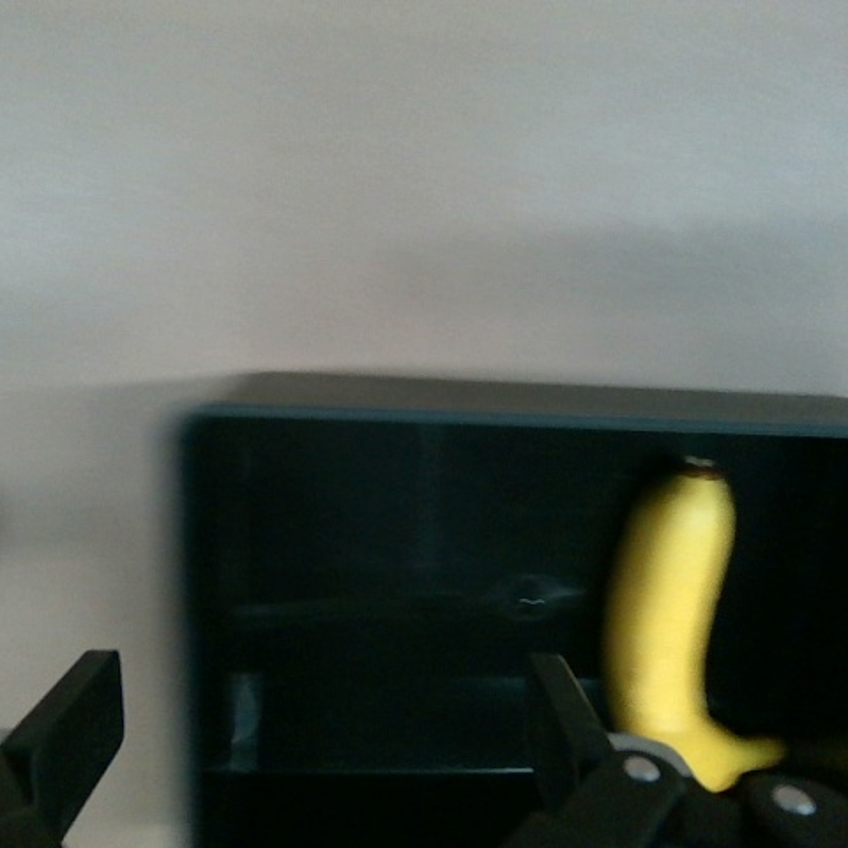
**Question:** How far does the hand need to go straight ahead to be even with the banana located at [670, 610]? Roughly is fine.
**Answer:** 15 cm

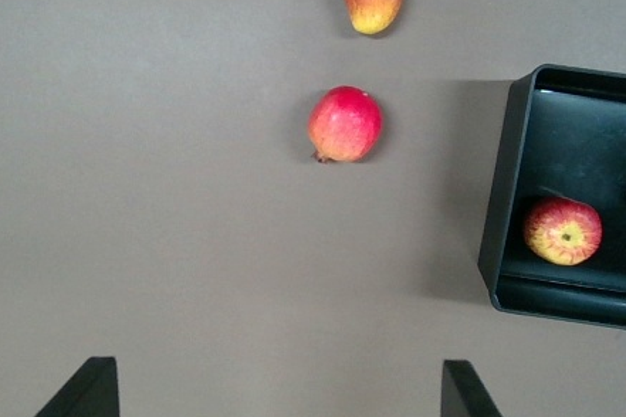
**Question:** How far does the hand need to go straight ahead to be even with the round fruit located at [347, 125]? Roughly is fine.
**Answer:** 40 cm

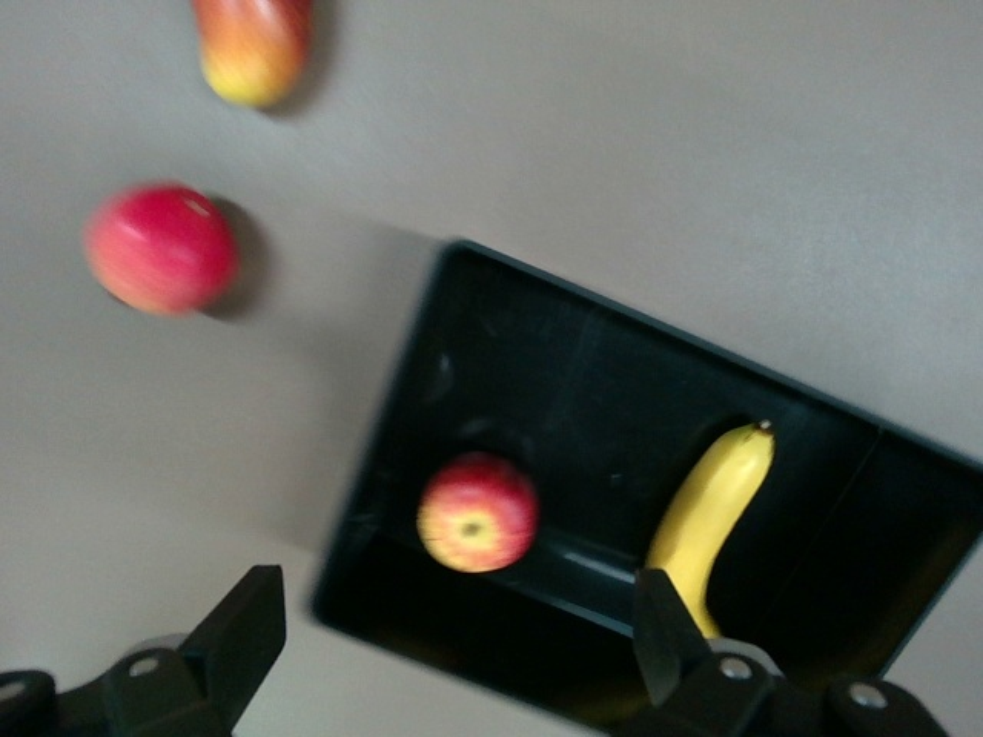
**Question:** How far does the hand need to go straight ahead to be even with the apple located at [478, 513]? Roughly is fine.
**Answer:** 19 cm

